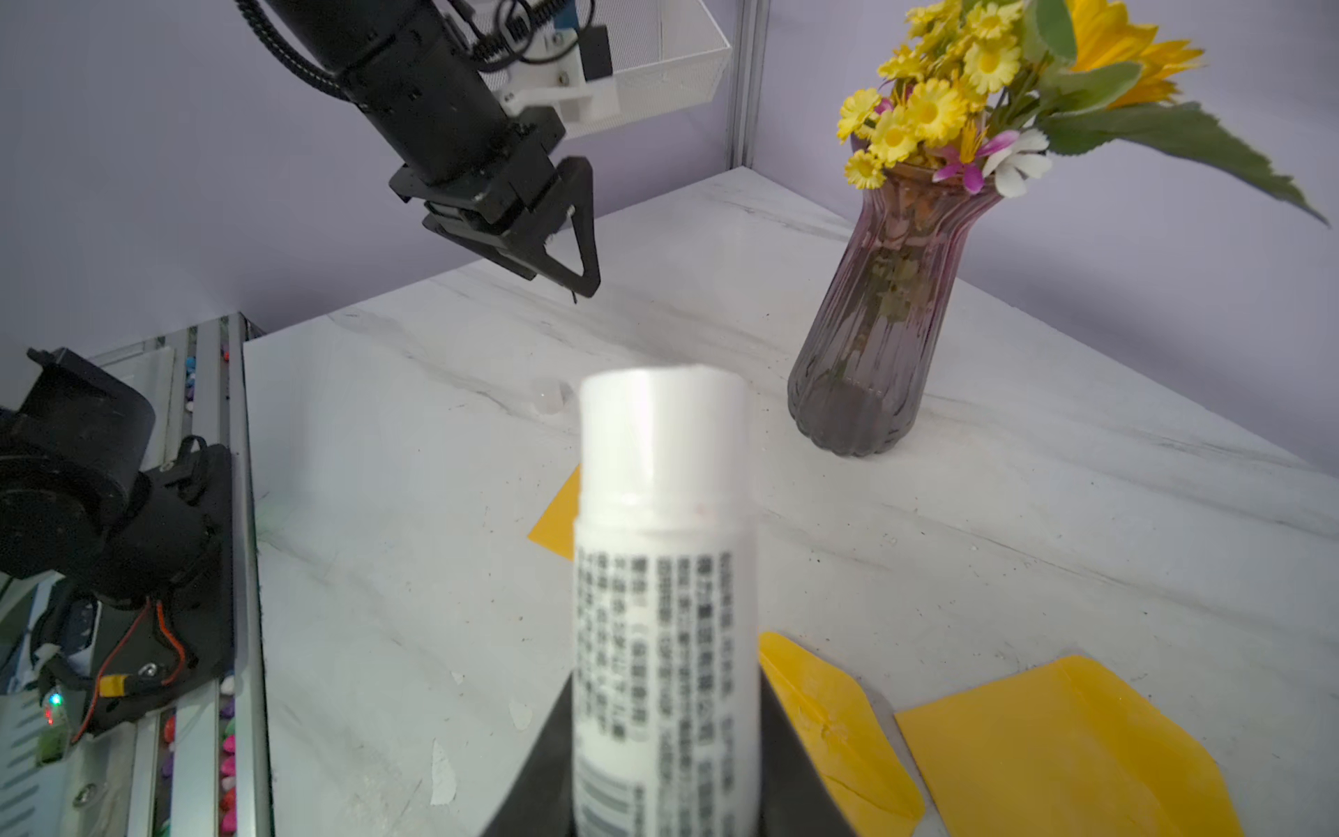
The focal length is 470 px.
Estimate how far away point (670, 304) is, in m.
0.530
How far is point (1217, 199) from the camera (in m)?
0.373
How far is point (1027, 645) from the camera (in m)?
0.291
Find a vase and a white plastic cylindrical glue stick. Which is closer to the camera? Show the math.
Vase: pixel (862, 364), depth ≈ 33.3 cm
White plastic cylindrical glue stick: pixel (667, 754), depth ≈ 5.3 cm
Depths: 5.3 < 33.3
Closer to the camera: white plastic cylindrical glue stick
